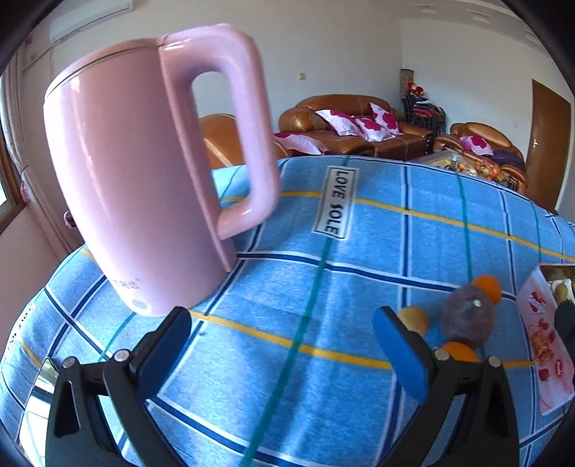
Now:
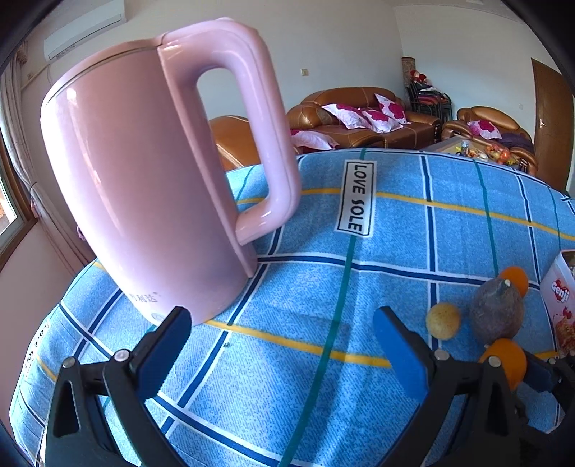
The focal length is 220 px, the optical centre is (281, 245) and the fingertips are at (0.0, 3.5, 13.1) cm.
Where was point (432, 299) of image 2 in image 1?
[402, 302]
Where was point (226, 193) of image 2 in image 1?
[210, 190]
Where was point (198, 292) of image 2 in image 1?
[178, 282]
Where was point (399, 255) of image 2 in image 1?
[373, 259]
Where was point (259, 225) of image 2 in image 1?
[239, 222]
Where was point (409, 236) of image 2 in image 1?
[384, 241]
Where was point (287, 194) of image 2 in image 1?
[267, 194]
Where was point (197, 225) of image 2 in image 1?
[183, 218]
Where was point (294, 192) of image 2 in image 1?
[274, 193]
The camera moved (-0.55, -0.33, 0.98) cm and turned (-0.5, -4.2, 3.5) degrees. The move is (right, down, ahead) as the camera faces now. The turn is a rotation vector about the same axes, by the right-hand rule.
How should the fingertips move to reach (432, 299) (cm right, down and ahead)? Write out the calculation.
Same point in image 1: (402, 302)
Lens distortion: too large to triangulate
Depth ~ 13.9 cm
Right of the camera ~ 11.8 cm
Down from the camera ~ 4.2 cm
From the fingertips = (right, down, depth) - fingertips = (11.8, 4.2, 13.9) - (0.0, 3.5, 13.1) = (11.8, 0.7, 0.8) cm
Would the fingertips close on that exact spot? no
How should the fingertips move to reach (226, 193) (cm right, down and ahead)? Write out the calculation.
Same point in image 1: (210, 190)
Lens distortion: small
Corrected for the turn = (210, 190) rotated by (0.5, 4.2, -3.5) degrees = (224, 193)
Parallax in x = 224 - 226 = -2 px, too small to triangulate
Depth ~ 15.7 cm
Right of the camera ~ -4.1 cm
Down from the camera ~ -3.9 cm
From the fingertips = (right, down, depth) - fingertips = (-4.1, -3.9, 15.7) - (0.0, 3.5, 13.1) = (-4.1, -7.4, 2.6) cm
Would the fingertips close on that exact spot? no
